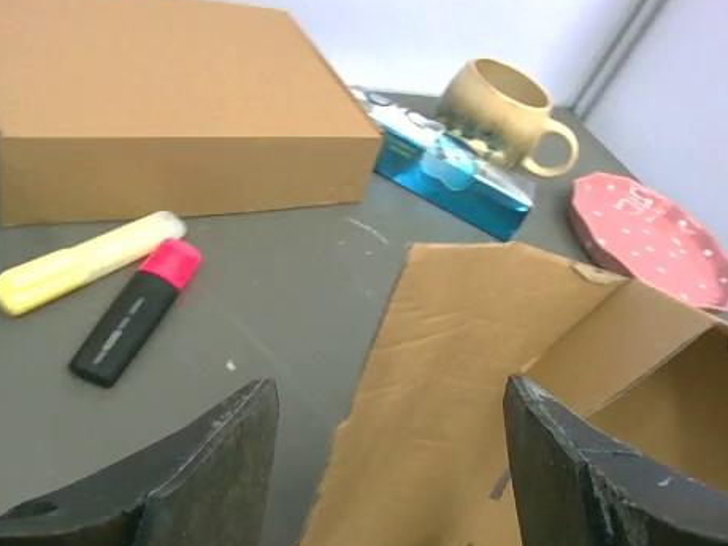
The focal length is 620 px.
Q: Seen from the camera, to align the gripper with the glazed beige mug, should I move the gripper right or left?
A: Right
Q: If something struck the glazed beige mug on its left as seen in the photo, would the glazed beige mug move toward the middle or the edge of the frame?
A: The edge
